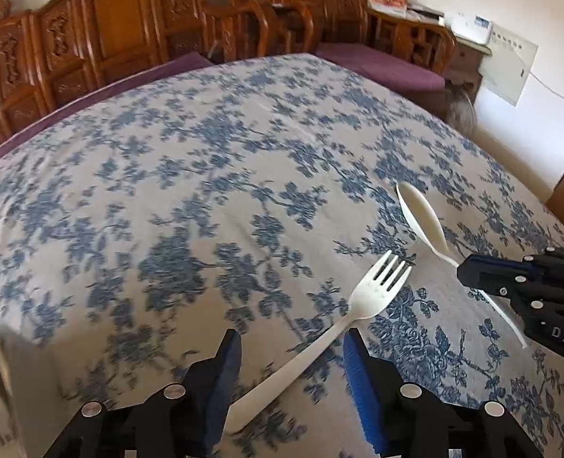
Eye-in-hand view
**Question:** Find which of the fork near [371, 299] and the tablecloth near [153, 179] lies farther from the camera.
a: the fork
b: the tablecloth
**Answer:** b

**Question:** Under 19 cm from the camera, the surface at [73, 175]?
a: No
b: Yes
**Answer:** a

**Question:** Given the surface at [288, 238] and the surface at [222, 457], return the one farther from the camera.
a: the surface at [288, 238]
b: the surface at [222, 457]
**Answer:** a

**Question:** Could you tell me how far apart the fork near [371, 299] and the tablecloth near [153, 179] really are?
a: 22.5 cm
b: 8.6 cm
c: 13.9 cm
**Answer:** a

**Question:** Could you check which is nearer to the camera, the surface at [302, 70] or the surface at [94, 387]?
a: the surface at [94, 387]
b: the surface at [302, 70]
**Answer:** a

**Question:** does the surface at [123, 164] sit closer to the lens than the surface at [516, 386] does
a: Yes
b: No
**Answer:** b

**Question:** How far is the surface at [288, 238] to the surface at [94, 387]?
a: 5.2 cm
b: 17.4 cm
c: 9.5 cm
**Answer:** b

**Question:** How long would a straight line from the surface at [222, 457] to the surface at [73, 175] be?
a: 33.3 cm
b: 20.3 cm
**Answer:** a

